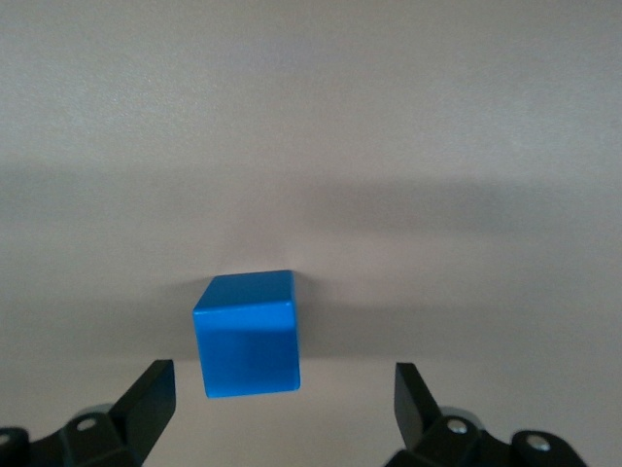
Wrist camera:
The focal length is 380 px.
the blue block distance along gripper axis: 18 mm.
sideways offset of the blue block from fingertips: 21 mm left.
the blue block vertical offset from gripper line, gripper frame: 21 mm up.
